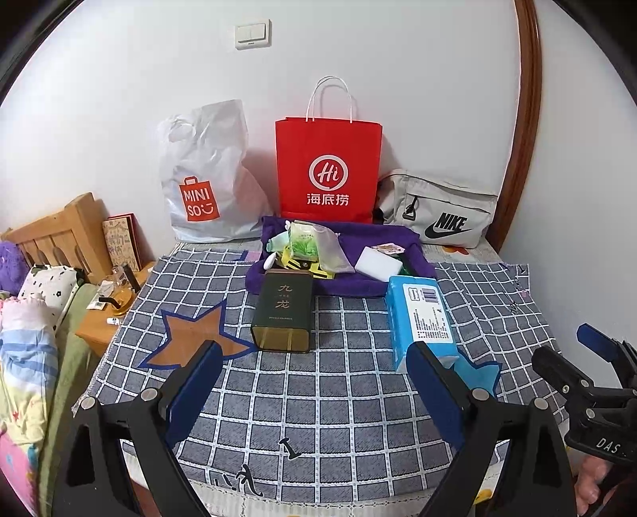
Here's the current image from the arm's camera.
Query: How far does the camera sit from pixel (436, 407)? Report lengths in mm. Tell me briefly.
Result: 76 millimeters or so.
Query: How far does the camera sit from pixel (259, 403)? Report lengths in mm. Tell me briefly.
Result: 285 millimeters or so.
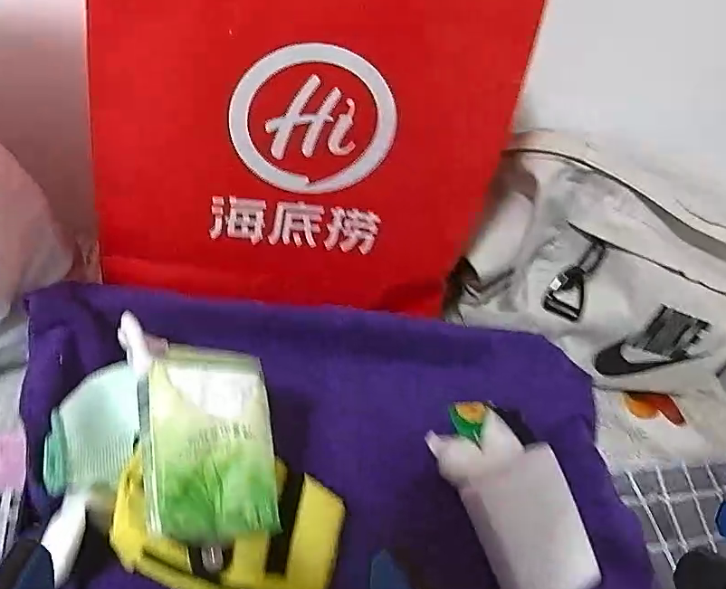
Query: How far does the camera sit from pixel (130, 355)? Report lengths in mm. Tell me briefly.
Result: 250 millimeters or so.
Query: How far does the camera sit from pixel (376, 326)? Report lengths in mm. Tell me briefly.
Result: 359 millimeters or so.
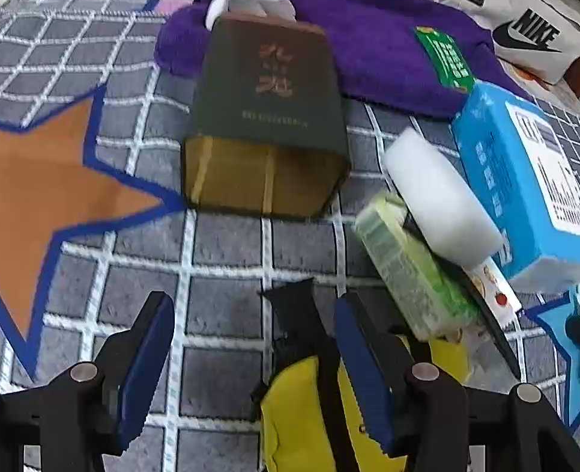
Query: How far does the camera sit from pixel (332, 29)? Report lengths in mm. Tell me briefly.
Result: 327 millimeters or so.
Query: How far does the camera sit from pixel (358, 445)? Report lengths in mm. Tell me briefly.
Result: 141 millimeters or so.
